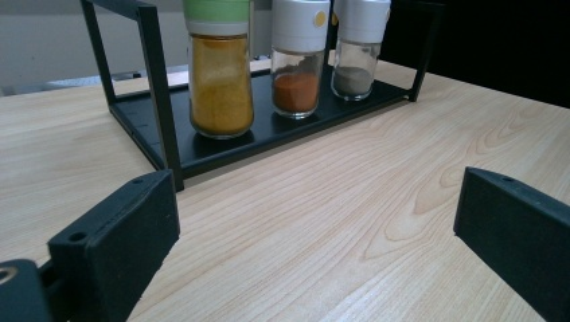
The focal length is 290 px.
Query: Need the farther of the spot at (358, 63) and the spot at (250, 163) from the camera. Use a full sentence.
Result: Comparing the spot at (358, 63) with the spot at (250, 163), the object at greater depth is the spot at (358, 63).
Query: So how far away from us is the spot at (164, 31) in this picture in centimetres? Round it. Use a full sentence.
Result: In camera coordinates, the spot at (164, 31) has a depth of 151 cm.
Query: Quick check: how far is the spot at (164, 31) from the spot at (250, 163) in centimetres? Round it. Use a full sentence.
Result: Measured in 3D, the distance from the spot at (164, 31) to the spot at (250, 163) is 151 cm.
